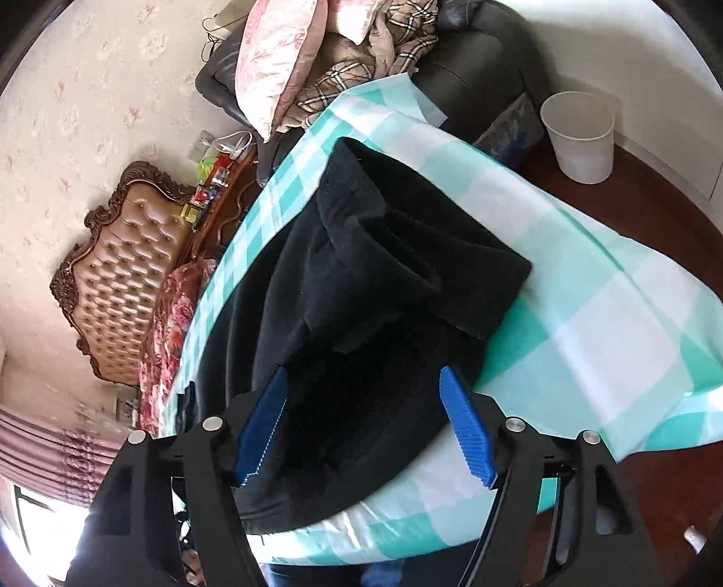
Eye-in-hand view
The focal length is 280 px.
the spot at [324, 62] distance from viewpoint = 51.9 cm.
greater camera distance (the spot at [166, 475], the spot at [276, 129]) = The spot at [276, 129].
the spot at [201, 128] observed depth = 107.2 cm.
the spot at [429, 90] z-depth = 50.6 cm.
